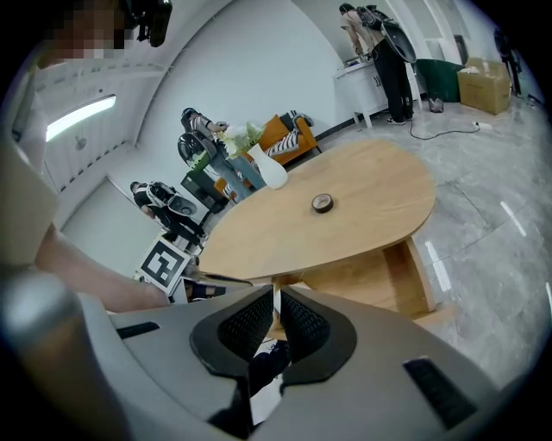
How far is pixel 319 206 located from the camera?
32.4 cm

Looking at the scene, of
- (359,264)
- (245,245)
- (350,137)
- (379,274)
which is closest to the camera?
(379,274)

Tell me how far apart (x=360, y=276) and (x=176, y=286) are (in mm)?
373

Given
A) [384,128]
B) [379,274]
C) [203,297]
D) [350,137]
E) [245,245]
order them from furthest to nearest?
1. [350,137]
2. [384,128]
3. [245,245]
4. [379,274]
5. [203,297]

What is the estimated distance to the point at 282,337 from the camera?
23.0 cm

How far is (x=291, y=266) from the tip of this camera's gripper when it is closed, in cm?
19.1

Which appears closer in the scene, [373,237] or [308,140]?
[373,237]

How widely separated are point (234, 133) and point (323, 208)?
40.2 centimetres

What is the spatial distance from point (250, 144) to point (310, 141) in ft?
4.099

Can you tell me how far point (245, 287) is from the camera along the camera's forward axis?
8.65 inches

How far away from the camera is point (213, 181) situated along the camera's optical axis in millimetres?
2627

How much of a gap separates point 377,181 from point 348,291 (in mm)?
282

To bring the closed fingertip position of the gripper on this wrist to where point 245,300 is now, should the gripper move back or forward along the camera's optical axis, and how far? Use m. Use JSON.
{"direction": "back", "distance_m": 0.026}

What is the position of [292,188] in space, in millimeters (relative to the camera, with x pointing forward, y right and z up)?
(498, 63, 140)

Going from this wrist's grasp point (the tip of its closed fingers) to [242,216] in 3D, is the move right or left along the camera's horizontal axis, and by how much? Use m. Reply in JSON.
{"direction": "left", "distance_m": 0.161}

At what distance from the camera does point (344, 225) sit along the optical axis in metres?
0.266

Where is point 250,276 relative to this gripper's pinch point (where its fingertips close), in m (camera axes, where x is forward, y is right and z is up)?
(0.239, -0.066, -0.095)

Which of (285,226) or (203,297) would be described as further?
(285,226)

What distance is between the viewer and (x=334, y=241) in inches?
10.22

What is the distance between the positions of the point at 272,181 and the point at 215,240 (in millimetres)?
445

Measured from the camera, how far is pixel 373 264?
0.882ft

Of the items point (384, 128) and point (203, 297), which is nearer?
point (203, 297)

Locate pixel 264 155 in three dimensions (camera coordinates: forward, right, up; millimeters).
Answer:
(492, -50, 277)

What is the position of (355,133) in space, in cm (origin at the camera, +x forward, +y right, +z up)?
(137.6, 105.0, 121.2)

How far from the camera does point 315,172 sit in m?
0.470

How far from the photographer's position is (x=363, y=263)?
0.287 metres
